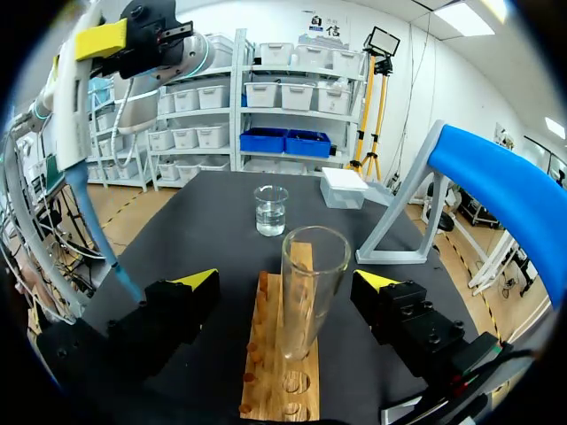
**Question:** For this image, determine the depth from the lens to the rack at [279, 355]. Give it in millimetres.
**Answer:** 160 mm

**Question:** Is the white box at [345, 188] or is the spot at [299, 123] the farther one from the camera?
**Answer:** The spot at [299, 123]

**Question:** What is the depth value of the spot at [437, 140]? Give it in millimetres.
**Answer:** 187 mm

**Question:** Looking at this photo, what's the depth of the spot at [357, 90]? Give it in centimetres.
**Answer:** 160.6 cm

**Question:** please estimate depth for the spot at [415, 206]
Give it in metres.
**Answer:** 2.180 m

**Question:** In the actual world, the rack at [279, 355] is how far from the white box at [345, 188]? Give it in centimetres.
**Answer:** 38.7 cm

